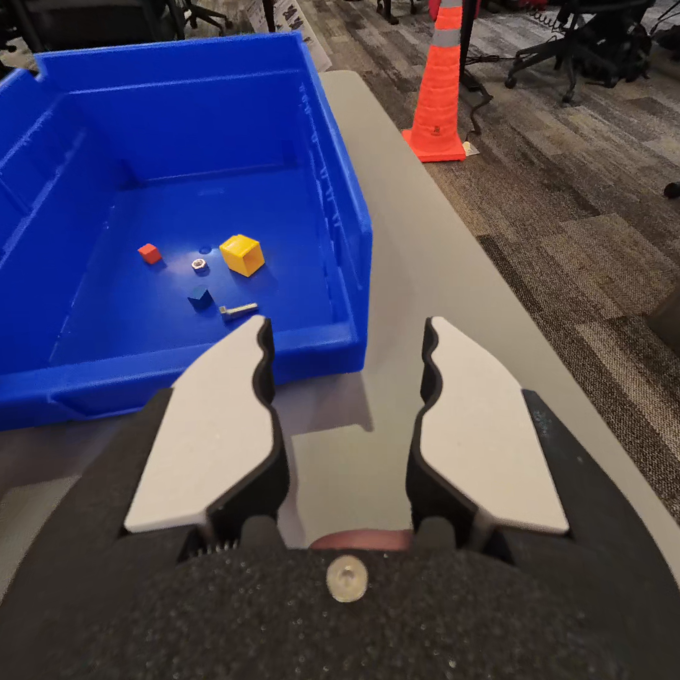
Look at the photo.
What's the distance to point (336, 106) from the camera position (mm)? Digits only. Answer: 452
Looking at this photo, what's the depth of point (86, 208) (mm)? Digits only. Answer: 286
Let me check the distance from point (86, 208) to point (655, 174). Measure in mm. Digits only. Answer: 2169
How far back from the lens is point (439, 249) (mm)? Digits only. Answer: 269
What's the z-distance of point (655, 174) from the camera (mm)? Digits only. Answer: 1514
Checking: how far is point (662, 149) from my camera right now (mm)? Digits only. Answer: 1645
